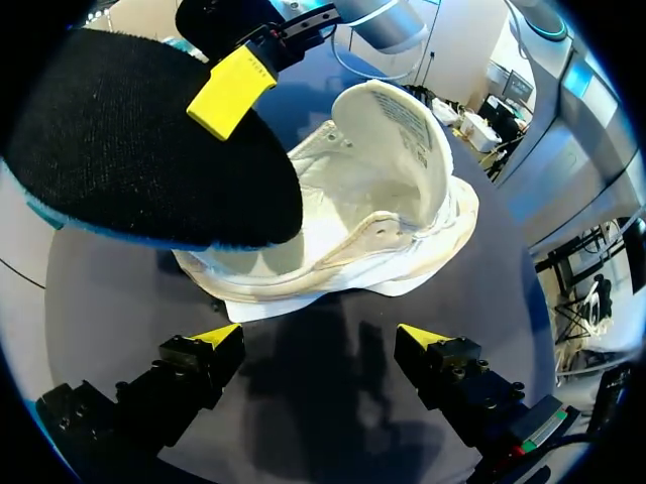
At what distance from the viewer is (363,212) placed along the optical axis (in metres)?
0.182

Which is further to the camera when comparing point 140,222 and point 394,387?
point 394,387

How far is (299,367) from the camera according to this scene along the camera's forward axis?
16.7 cm

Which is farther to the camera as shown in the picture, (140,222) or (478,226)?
(478,226)

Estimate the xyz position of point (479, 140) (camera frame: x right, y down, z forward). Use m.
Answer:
(1.541, -1.032, 1.451)

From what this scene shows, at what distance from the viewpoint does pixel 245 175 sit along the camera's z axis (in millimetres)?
74

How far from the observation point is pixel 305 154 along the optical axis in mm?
135

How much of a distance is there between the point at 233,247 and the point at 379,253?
0.082 metres

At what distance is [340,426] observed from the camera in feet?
0.472

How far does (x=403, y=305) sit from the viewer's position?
19.4 centimetres

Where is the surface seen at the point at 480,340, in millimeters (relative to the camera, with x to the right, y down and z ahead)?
(184, 108, 178)

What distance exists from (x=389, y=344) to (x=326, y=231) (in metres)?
0.120

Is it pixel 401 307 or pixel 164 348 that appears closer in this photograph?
pixel 164 348

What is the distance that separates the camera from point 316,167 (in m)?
0.146

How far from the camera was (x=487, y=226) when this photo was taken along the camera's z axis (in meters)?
0.241

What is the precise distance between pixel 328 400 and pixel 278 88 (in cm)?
53.0

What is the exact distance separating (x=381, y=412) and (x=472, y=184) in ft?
1.129
